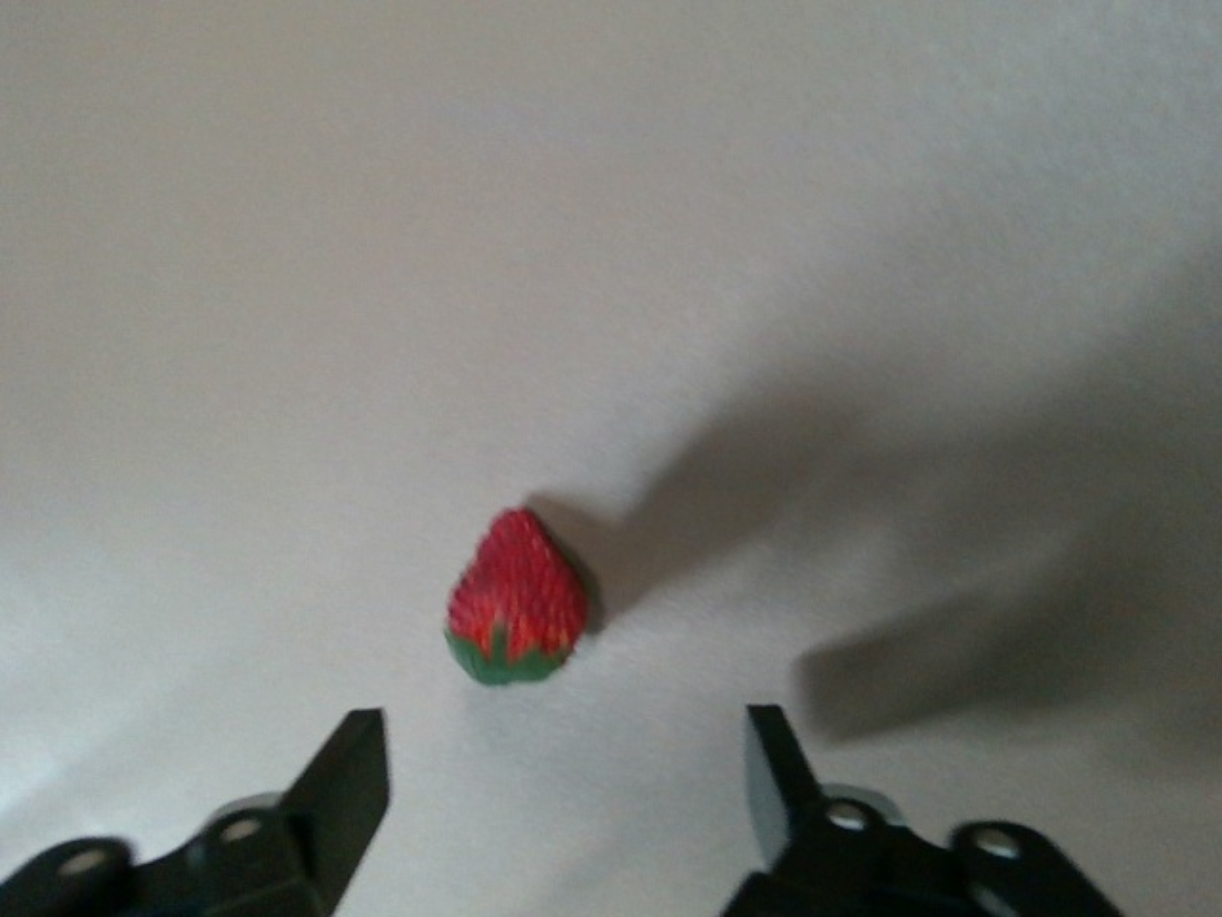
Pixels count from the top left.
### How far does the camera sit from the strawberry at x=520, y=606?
About 6.4 inches.

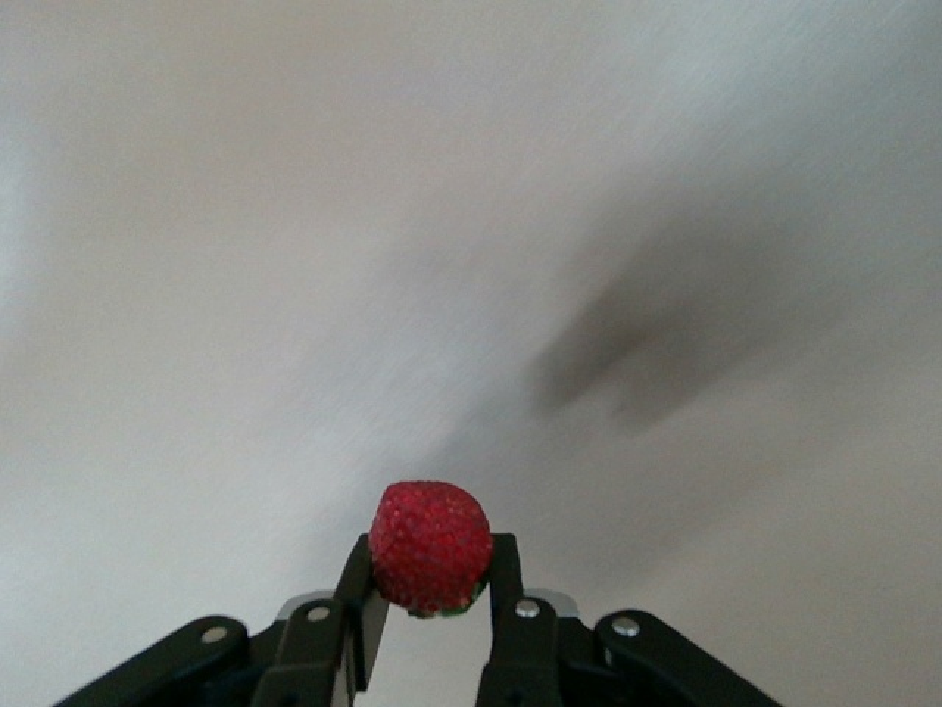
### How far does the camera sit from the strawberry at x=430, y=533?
About 5.4 inches.

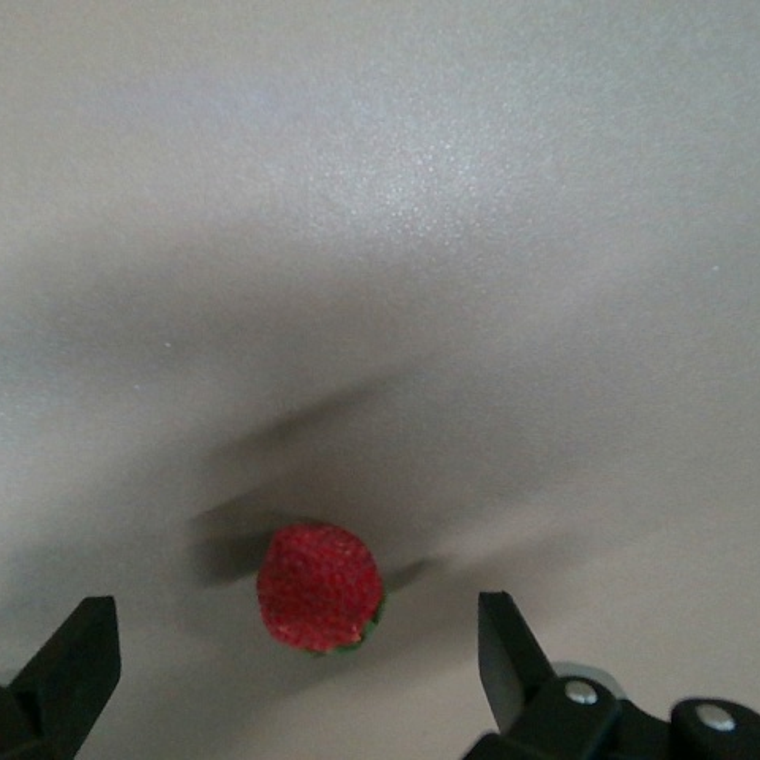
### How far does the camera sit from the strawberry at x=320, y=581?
About 6.1 inches.

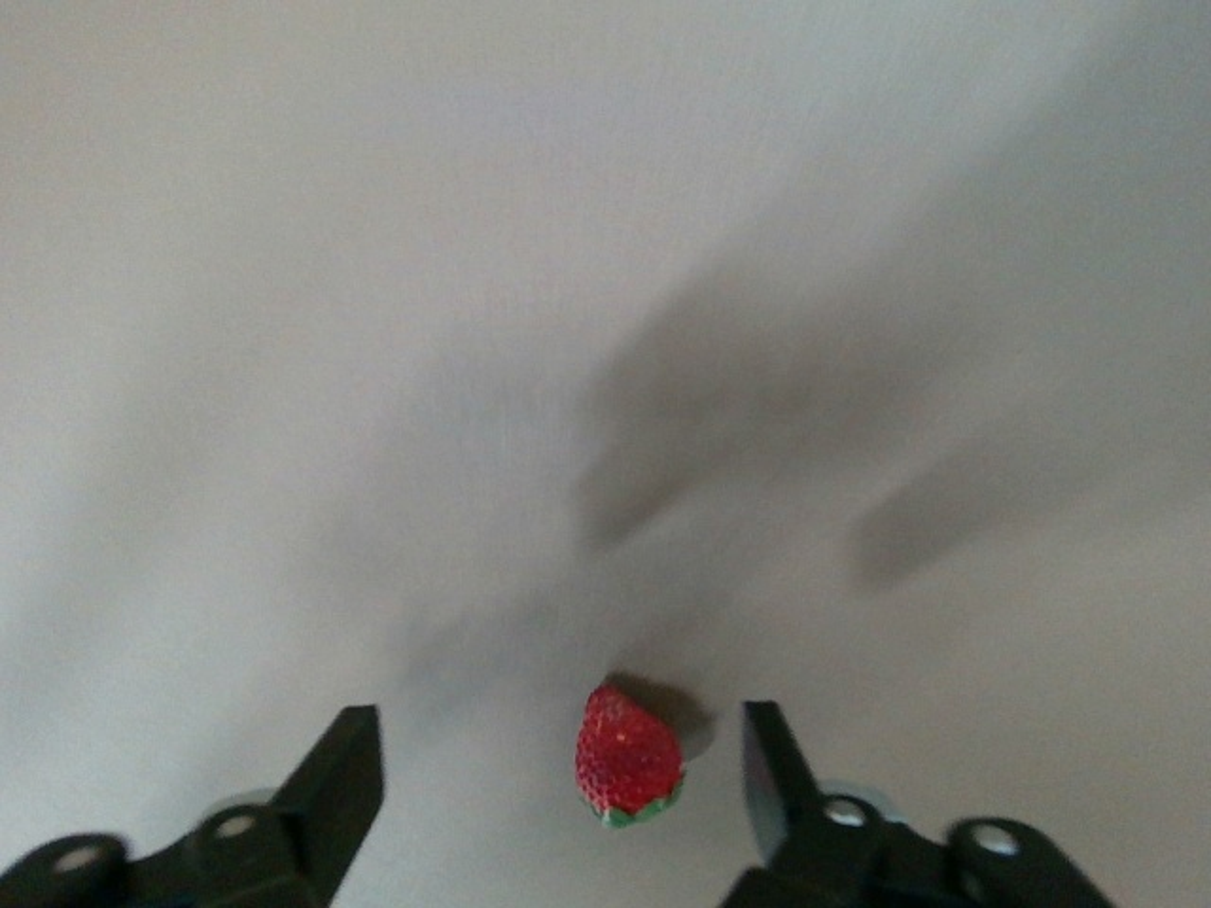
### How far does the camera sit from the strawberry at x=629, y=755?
About 7.9 inches.

